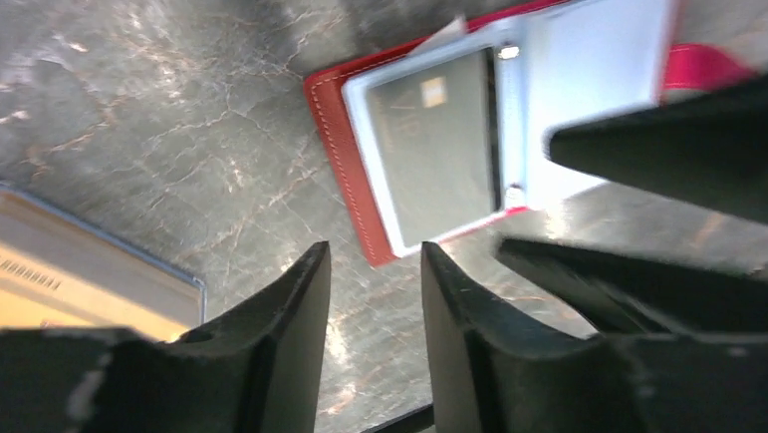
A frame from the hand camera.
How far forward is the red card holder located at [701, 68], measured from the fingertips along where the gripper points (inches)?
The red card holder lies ahead of the gripper tips, along the gripper axis, by 3.7 inches.

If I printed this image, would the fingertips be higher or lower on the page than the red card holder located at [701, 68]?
In the image, the fingertips appear lower than the red card holder located at [701, 68].

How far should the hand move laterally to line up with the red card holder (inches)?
The sideways correction needed to align the end effector with the red card holder is 6.0 inches right.

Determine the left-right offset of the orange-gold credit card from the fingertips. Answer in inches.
The sideways correction needed to align the end effector with the orange-gold credit card is 4.3 inches left.

